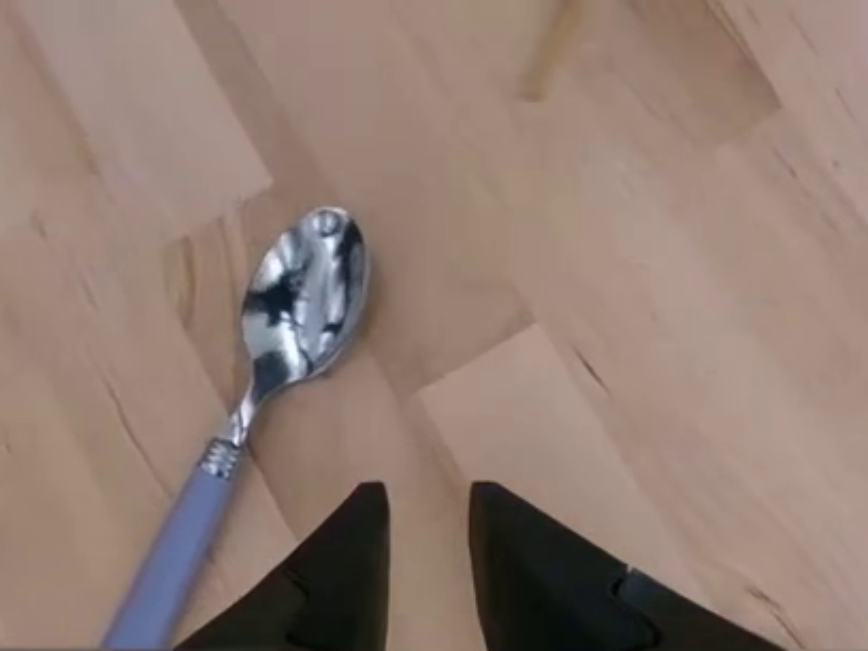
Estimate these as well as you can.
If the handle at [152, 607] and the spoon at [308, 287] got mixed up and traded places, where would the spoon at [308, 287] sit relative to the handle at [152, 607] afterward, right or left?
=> left
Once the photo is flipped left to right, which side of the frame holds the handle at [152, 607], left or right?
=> right
